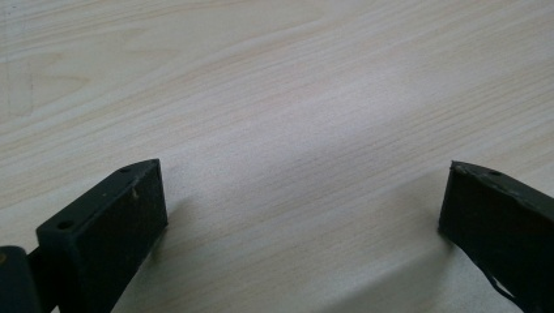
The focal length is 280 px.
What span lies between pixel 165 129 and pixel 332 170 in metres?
0.069

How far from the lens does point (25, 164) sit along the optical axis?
0.108 metres

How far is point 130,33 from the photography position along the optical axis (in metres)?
0.139

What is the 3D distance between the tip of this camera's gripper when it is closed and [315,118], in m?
0.024

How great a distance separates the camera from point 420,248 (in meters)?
0.095

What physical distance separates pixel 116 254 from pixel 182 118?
0.064 metres

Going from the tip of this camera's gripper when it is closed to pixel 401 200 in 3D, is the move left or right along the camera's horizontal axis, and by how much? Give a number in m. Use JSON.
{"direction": "right", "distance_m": 0.036}

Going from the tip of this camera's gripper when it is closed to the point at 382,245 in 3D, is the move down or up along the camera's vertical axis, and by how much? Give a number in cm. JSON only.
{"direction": "down", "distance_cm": 2.3}

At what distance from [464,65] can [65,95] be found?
0.583 feet

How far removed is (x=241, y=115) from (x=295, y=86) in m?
0.027

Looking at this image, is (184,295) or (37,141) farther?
(37,141)

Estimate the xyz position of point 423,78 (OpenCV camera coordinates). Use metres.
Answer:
(0.064, -0.034, 0.124)

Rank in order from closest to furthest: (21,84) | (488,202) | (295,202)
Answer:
(488,202) < (295,202) < (21,84)

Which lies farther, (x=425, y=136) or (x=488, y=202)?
(x=425, y=136)

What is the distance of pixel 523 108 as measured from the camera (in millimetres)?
116

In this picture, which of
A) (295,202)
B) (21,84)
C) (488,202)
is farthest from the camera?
(21,84)

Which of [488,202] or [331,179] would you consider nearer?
[488,202]

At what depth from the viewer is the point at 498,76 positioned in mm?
124

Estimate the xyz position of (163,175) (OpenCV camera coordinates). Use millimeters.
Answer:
(-43, 7, 107)

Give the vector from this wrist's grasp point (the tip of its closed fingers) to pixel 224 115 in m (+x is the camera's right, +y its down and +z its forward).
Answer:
(-0.031, -0.024, 0.003)

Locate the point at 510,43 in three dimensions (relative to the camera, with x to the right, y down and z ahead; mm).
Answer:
(110, -53, 133)

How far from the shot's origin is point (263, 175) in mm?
105

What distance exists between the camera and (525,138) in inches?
4.32

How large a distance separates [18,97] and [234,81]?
3.70 inches

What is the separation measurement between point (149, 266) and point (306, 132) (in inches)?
2.79

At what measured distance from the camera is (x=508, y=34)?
0.445 feet

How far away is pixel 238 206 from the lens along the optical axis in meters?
0.102
